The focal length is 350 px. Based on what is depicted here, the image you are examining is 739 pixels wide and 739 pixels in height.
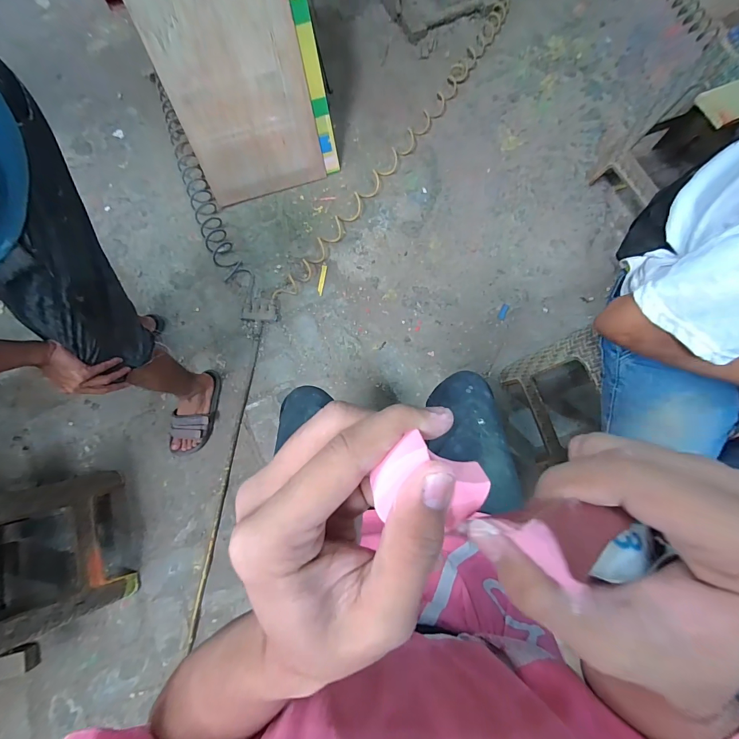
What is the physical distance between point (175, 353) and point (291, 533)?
1215 millimetres

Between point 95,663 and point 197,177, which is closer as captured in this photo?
point 95,663

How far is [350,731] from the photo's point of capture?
0.646ft

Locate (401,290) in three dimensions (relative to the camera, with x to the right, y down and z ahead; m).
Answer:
(0.115, -0.282, 1.229)

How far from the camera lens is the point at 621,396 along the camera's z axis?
22.92 inches

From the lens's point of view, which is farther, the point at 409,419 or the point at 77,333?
the point at 77,333

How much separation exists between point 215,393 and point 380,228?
82.0 cm

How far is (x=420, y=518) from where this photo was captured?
0.365 ft

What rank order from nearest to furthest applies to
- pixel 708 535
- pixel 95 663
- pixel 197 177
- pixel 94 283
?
pixel 708 535 < pixel 94 283 < pixel 95 663 < pixel 197 177

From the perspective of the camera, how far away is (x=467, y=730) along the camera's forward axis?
7.92 inches

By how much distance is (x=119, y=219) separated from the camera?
1277 millimetres

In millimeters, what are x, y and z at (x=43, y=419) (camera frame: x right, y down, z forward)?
(-1076, 166, 1142)

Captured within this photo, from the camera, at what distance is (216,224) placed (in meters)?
1.237

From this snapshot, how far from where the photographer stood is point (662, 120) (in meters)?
1.016

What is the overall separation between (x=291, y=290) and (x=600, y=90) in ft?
4.887

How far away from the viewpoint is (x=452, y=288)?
1.234 metres

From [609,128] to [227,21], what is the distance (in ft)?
4.570

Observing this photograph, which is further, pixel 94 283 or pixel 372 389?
pixel 372 389

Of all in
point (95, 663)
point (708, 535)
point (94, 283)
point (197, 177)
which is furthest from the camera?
point (197, 177)

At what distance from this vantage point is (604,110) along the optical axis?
1378 mm

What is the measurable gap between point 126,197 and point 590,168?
1.750 metres

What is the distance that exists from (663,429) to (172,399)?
49.52 inches

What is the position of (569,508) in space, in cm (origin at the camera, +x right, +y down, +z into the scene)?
(6.9, 4.8, 12.0)
